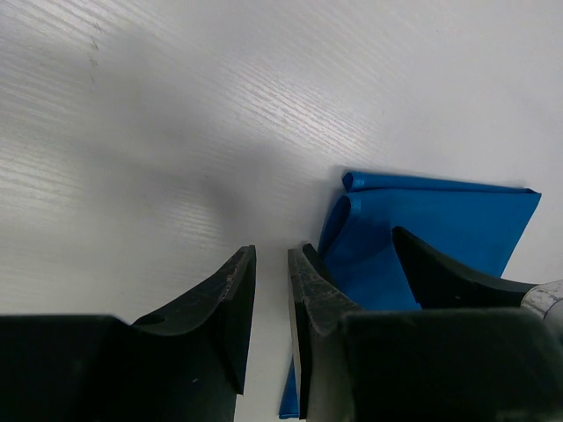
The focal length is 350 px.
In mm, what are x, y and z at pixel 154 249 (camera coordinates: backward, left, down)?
(-216, 82, 21)

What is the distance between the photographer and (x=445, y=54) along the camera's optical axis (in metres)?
0.247

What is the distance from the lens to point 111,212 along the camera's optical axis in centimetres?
19.7

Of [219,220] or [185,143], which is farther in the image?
[219,220]

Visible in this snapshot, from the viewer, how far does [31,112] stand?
164 millimetres

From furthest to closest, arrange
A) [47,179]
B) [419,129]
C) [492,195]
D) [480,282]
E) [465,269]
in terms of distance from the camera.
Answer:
[492,195], [419,129], [465,269], [480,282], [47,179]

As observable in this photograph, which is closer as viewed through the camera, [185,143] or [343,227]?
[185,143]

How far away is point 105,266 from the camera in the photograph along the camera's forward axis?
20.8 centimetres

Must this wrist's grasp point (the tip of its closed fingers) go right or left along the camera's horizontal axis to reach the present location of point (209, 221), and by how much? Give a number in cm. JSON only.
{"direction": "left", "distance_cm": 4.2}

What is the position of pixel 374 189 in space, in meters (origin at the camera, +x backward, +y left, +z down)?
(-0.254, -0.067, -0.020)

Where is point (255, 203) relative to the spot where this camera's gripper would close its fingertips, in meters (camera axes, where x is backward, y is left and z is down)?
(-0.083, 0.013, -0.025)

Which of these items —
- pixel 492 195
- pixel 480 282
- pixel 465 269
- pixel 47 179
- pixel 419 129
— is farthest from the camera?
pixel 492 195

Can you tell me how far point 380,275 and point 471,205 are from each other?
105 millimetres

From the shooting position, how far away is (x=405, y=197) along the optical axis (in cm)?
26.8

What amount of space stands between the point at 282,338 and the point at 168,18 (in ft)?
0.797

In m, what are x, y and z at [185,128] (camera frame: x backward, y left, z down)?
(-0.195, 0.056, -0.050)

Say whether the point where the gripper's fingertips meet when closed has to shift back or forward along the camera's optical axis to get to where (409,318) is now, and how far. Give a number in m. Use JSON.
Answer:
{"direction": "back", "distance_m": 0.117}

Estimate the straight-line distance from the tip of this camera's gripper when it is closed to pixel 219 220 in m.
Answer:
0.086

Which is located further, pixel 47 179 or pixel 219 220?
pixel 219 220

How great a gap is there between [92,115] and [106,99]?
0.035 ft

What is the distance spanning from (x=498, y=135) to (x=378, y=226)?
0.477 ft

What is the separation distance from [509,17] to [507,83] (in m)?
0.050

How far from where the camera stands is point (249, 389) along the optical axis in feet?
0.981

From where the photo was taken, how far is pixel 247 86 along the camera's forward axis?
0.657 feet

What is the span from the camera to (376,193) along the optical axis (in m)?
0.252

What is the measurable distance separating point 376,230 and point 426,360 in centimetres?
24.7

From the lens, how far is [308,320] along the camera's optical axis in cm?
7.1
